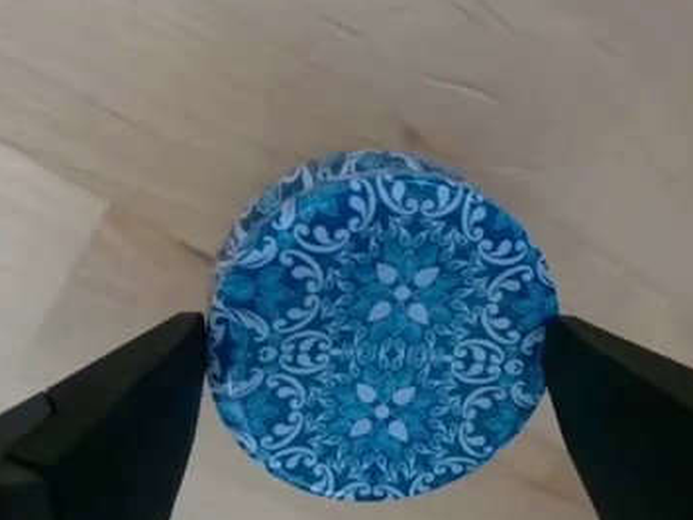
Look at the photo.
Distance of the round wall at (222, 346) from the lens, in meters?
0.100 m
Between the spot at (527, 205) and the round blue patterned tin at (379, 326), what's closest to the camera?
the round blue patterned tin at (379, 326)
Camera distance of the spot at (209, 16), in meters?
0.121 m
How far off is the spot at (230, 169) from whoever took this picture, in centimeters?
13.1 cm
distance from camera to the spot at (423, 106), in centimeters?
13.1 cm
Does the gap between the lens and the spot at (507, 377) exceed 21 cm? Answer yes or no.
no
